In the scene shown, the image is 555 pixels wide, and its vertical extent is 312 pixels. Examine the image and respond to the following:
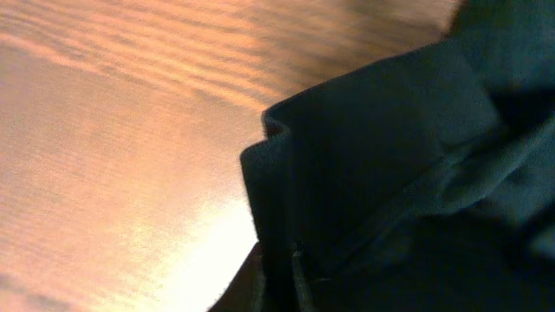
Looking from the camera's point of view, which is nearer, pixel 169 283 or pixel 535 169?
pixel 535 169

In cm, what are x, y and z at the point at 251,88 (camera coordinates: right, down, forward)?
(-2.0, -5.0, 20.9)

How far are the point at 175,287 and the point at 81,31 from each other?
0.22 m

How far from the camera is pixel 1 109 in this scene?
234 millimetres

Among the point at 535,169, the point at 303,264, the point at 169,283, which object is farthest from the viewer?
the point at 169,283

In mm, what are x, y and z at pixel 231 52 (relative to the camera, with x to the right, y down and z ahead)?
(-36, -78, 210)

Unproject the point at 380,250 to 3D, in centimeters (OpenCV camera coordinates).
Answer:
(7.0, 6.5, 19.6)

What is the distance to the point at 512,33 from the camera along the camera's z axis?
0.18 meters

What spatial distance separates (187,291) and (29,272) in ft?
0.46

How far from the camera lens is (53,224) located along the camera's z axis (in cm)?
22.9

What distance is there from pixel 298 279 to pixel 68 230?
0.24 meters

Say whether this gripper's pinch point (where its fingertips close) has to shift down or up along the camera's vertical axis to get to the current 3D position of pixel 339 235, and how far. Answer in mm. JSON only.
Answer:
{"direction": "down", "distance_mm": 22}

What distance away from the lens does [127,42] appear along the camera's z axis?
0.22 meters

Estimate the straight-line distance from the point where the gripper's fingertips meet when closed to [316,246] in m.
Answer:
0.11

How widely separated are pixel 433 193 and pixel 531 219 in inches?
2.43

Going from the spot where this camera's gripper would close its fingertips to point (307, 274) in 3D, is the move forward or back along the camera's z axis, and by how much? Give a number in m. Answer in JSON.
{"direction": "back", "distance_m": 0.026}

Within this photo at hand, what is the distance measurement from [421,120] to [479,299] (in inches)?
4.99

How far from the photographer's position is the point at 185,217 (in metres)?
0.22

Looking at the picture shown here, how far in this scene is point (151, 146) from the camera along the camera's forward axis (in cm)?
21.9

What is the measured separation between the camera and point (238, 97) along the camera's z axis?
8.26 inches

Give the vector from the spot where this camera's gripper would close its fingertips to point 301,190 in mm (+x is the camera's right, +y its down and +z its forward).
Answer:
(16, -10, 100)

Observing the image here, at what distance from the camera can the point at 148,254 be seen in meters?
0.22

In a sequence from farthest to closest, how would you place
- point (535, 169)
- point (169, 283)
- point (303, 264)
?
point (169, 283), point (535, 169), point (303, 264)

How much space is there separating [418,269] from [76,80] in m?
0.30

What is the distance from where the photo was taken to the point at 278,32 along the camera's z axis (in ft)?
0.68

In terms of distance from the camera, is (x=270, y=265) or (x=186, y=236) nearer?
(x=270, y=265)
